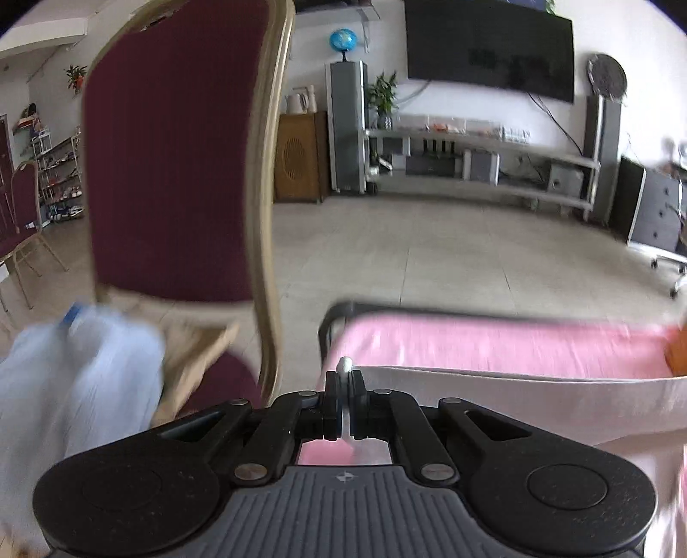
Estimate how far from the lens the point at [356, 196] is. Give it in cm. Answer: 215.7
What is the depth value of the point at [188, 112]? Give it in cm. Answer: 29.6
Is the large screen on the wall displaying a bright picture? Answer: No, the screen is dark.
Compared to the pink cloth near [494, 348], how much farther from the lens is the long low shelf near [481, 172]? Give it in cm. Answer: 139.3
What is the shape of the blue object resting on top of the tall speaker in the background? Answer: Round, like a ball
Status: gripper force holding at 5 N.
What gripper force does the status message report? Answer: The reported gripper force is 5 N.
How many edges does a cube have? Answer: Twelve edges
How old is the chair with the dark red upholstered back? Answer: The age of the chair cannot be determined from the photo.
